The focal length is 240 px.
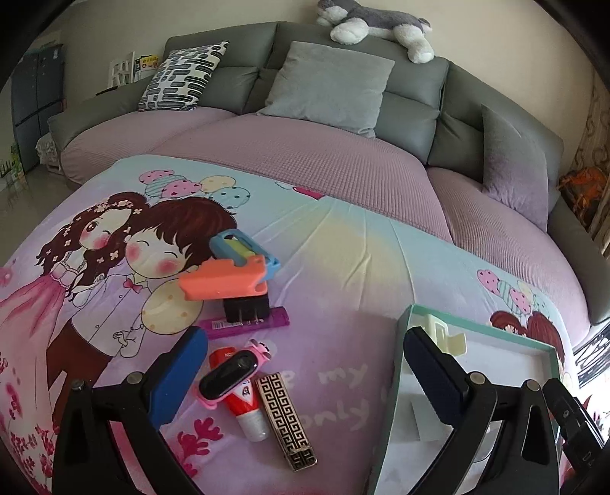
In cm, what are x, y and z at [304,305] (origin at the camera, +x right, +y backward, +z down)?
(0.0, -22.3, 4.1)

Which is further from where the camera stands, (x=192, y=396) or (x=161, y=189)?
(x=161, y=189)

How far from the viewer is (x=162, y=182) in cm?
31.9

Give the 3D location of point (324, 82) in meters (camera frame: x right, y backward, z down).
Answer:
(0.068, -0.610, -0.602)

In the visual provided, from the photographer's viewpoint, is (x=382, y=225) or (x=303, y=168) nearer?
(x=382, y=225)

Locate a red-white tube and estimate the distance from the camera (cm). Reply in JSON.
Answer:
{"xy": [244, 406], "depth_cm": 13.7}

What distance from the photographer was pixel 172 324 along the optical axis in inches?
7.32

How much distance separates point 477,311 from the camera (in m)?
0.241

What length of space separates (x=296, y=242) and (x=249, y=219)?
0.227 feet

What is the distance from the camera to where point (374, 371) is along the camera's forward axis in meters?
0.186

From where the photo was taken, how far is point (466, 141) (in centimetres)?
65.2

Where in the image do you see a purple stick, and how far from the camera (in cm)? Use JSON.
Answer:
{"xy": [244, 324], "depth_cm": 19.2}

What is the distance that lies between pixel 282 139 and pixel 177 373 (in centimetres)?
57.1

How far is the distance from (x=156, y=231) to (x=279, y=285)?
0.170 metres

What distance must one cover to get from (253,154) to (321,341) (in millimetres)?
414

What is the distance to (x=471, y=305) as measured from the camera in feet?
0.812

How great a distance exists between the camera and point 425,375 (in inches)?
3.23

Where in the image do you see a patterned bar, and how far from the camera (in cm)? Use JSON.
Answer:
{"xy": [286, 415], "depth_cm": 14.3}

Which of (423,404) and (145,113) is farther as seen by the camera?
(145,113)

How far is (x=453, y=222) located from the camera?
464 mm
